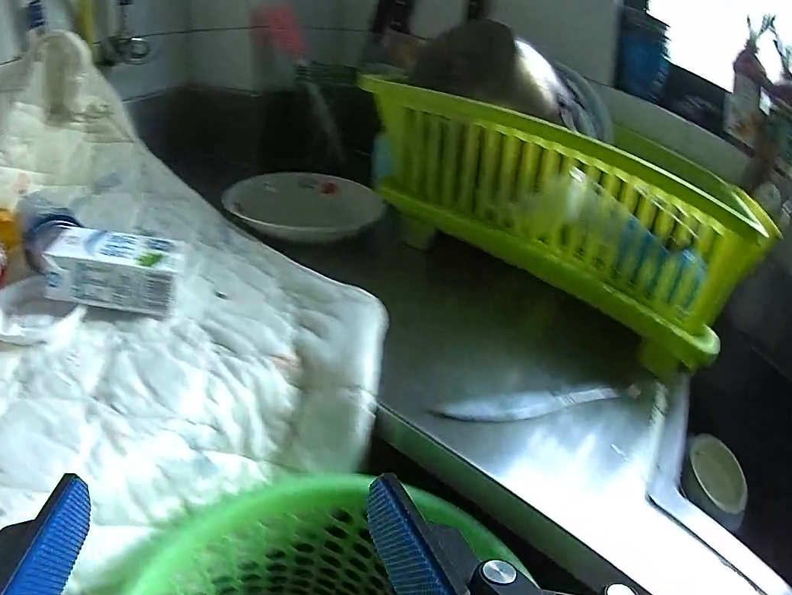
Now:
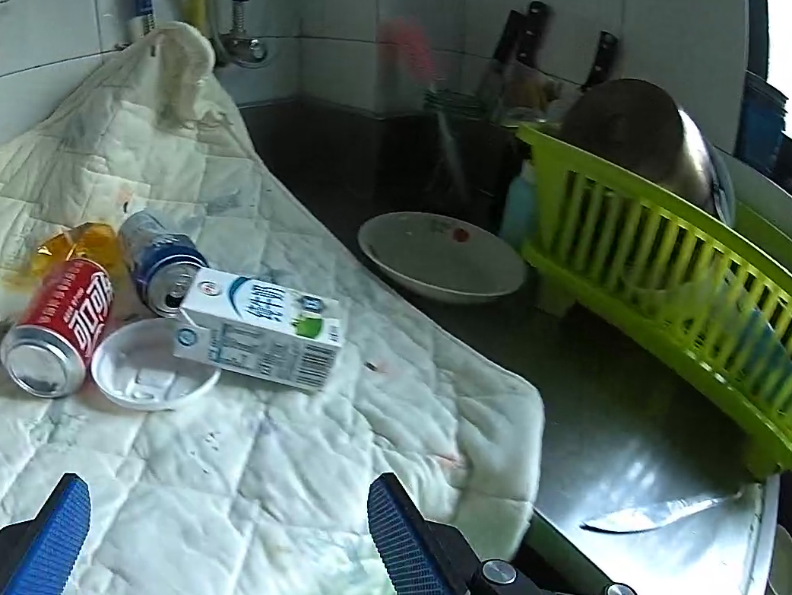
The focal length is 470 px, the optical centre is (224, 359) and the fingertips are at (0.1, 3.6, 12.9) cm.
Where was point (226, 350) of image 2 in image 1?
[85, 287]
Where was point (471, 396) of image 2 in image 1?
[310, 308]
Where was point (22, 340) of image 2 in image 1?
out of view
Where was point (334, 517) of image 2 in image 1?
[170, 409]
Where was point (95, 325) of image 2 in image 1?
out of view
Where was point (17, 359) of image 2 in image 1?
out of view
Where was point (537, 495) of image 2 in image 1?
[379, 388]
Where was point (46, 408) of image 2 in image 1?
out of view
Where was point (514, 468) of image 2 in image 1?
[345, 360]
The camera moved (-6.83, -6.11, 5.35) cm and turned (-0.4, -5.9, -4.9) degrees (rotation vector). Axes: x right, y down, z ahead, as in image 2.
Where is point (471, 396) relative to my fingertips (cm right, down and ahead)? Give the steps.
Same point in image 1: (310, 308)
Lens distortion: too large to triangulate
Estimated depth ≈ 30.0 cm
Right of the camera ≈ 17.6 cm
Down from the camera ≈ 2.6 cm
Offset = (right, down, depth) - fingertips = (17.6, 2.6, 30.0) - (0.1, 3.6, 12.9) = (17.5, -1.0, 17.1) cm
Is that point where the fingertips would close? no
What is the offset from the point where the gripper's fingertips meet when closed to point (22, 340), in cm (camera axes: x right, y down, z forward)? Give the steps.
Same point in image 1: out of view, so can't triangulate
Estimated depth ≈ 29.3 cm
Right of the camera ≈ -13.5 cm
Down from the camera ≈ -1.3 cm
Offset = (right, down, depth) - fingertips = (-13.5, -1.3, 29.3) - (0.1, 3.6, 12.9) = (-13.6, -4.9, 16.4) cm
Is that point where the fingertips would close? no
